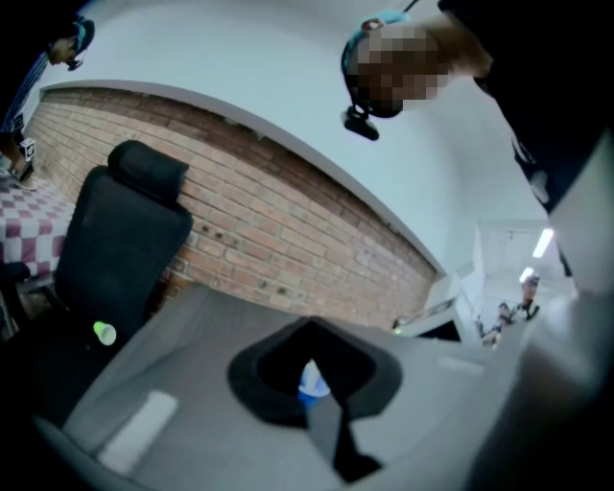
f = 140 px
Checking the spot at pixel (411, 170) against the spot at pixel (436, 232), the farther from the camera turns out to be the spot at pixel (436, 232).
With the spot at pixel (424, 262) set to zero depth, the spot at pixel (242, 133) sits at -568 millimeters.
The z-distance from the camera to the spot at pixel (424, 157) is 799 millimeters.
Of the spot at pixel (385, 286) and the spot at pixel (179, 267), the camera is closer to the spot at pixel (179, 267).
